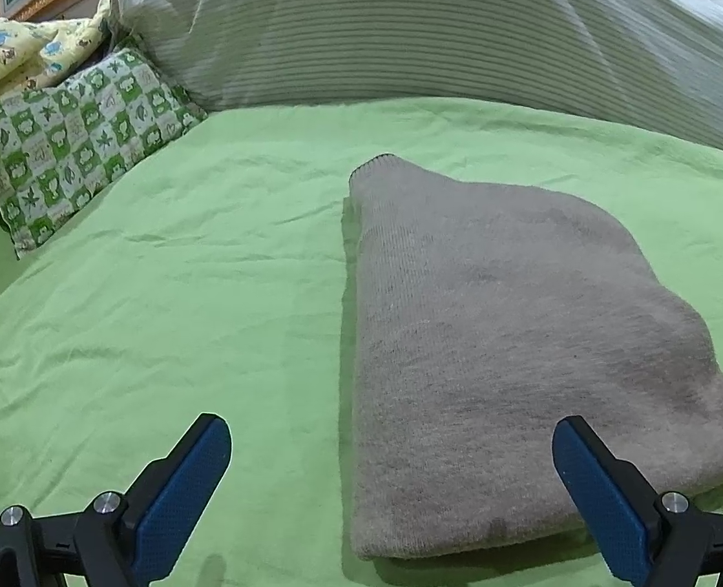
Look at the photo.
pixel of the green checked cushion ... column 75, row 134
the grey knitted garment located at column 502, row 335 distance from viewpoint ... 7.6 inches
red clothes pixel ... Red clothes not visible
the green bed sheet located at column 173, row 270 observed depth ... 13.6 inches
